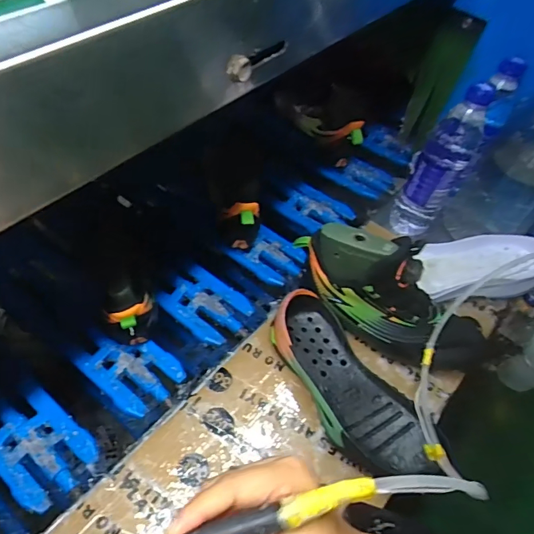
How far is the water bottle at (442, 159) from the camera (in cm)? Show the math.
Edges: (491, 85), (396, 233)
Real span ≈ 25.0 cm
Span in pixels = √((491 - 396)² + (233 - 85)²) = 176 px
Focal length ≈ 440 px
Depth = focal length · real span / span in pixels = 440 · 25.0 / 176 = 62.5 cm
